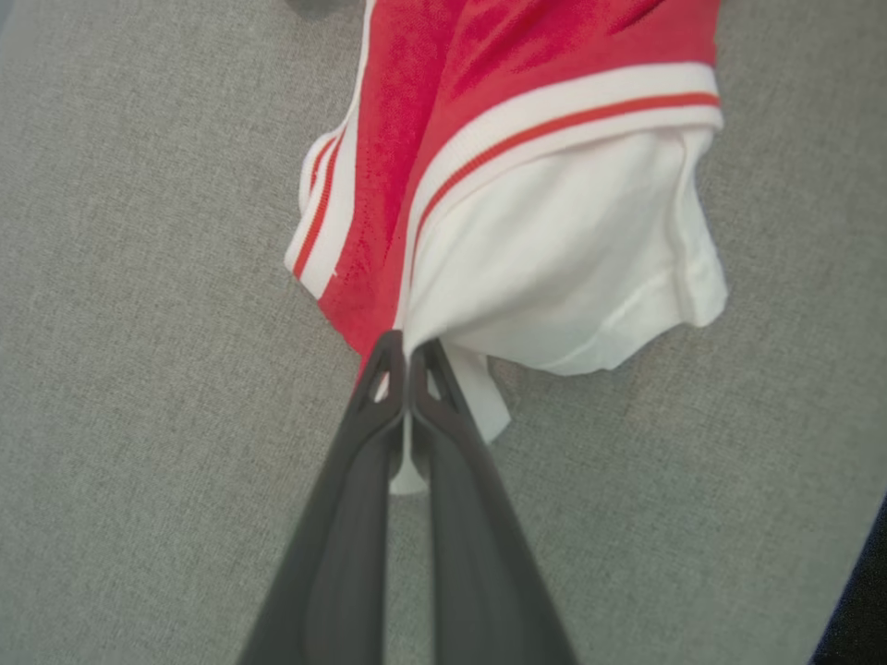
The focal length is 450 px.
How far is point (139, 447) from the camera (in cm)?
18.9
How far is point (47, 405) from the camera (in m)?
0.20
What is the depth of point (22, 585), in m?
0.20
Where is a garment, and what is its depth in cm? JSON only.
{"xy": [575, 109], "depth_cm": 10.8}
